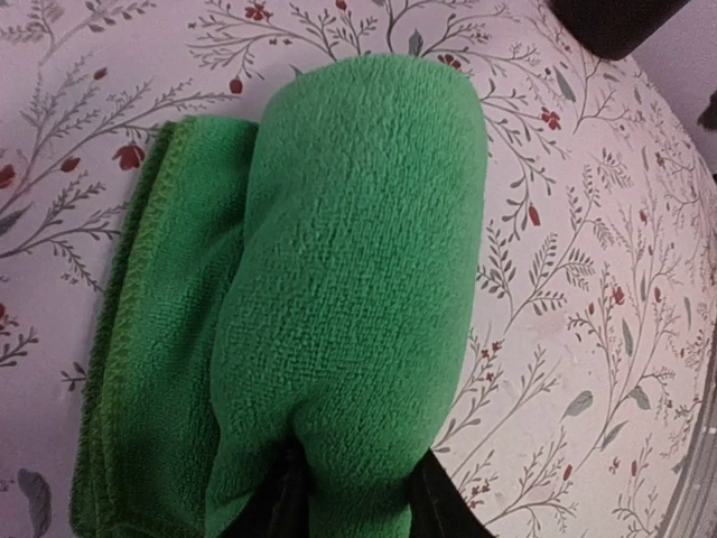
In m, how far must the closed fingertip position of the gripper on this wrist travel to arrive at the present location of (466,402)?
0.064

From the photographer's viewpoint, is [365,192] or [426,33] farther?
[426,33]

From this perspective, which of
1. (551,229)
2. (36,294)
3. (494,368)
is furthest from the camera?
(551,229)

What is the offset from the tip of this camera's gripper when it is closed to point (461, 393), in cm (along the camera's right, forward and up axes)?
(4.1, 4.7, 0.1)

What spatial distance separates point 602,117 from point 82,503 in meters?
0.364

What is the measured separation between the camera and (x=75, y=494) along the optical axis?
80 millimetres

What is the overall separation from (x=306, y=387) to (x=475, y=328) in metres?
0.096

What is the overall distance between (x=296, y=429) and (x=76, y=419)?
81 millimetres

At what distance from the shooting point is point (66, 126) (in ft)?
0.374

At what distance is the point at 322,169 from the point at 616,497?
0.235m

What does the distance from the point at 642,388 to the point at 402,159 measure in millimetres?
218

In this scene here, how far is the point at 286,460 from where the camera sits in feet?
0.262

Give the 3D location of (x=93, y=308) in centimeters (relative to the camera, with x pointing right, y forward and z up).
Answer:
(-8.7, 10.5, -1.5)

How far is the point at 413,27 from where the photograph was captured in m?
0.187

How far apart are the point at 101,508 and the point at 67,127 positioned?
0.446ft

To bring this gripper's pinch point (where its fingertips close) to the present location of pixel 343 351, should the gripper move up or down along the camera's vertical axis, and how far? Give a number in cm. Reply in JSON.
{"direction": "up", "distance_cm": 3.4}

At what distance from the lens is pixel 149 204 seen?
0.349ft

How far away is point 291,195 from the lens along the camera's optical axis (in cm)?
8.4

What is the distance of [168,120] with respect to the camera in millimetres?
129

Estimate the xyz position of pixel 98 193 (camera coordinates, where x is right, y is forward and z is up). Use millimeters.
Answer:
(-92, 114, 25)

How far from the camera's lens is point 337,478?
2.89 inches

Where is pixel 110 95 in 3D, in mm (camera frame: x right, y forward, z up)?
(-99, 123, 68)

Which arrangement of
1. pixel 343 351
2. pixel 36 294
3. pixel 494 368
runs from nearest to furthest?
1. pixel 343 351
2. pixel 36 294
3. pixel 494 368

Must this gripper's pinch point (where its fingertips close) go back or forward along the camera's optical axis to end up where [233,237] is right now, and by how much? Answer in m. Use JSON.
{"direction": "forward", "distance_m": 0.020}

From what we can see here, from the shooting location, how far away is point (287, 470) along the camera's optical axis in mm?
75

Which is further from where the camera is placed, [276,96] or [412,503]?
[276,96]
